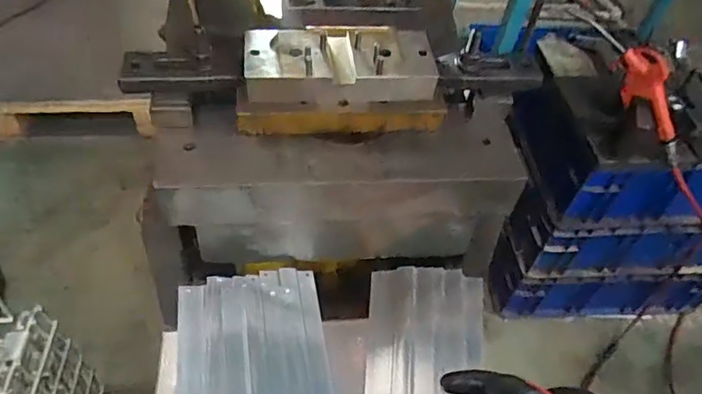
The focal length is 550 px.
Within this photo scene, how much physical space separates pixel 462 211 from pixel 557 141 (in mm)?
368

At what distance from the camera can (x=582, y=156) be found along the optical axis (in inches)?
32.50

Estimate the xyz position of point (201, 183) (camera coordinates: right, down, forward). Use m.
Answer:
(-0.138, -0.012, 0.511)

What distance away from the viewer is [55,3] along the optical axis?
1325 mm

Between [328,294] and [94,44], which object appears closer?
[328,294]

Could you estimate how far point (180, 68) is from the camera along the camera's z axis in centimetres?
52.4

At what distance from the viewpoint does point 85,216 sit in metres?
1.156

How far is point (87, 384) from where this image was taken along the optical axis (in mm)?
760

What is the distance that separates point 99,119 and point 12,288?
48.6cm

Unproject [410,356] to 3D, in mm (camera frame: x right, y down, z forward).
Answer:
(60, 161, 557)

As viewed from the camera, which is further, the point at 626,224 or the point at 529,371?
the point at 529,371

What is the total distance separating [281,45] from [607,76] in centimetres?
58.8

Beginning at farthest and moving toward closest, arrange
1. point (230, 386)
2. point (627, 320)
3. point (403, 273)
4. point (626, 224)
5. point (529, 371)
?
point (627, 320) > point (529, 371) > point (626, 224) > point (403, 273) > point (230, 386)

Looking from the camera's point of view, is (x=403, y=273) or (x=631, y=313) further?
(x=631, y=313)

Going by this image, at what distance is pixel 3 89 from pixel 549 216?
1.239 metres

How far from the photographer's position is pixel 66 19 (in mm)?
1357

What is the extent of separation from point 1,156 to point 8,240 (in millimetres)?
281

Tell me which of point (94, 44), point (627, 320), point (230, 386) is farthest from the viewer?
point (94, 44)

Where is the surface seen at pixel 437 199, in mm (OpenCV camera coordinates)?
(95, 3, 608)

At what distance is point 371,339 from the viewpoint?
578 millimetres

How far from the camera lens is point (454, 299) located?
23.40 inches

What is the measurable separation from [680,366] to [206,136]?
1.117 meters

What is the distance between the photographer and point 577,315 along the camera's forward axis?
1.231 m
